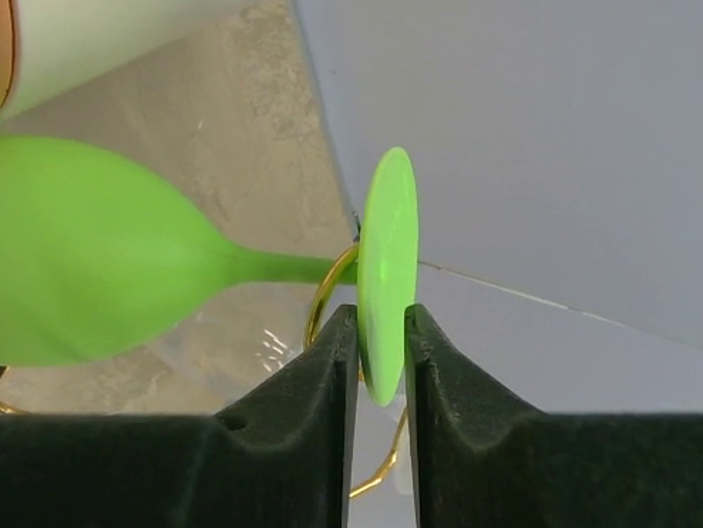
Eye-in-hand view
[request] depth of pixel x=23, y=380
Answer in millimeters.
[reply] 424 mm.
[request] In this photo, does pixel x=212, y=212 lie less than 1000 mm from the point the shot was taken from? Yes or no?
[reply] Yes.
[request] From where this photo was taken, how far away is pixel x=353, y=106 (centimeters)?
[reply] 62.3 cm.
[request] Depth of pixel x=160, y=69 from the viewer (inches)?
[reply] 17.4 in.
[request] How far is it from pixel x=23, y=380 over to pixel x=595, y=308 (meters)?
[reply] 0.572 m.
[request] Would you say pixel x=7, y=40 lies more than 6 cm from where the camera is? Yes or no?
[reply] Yes.
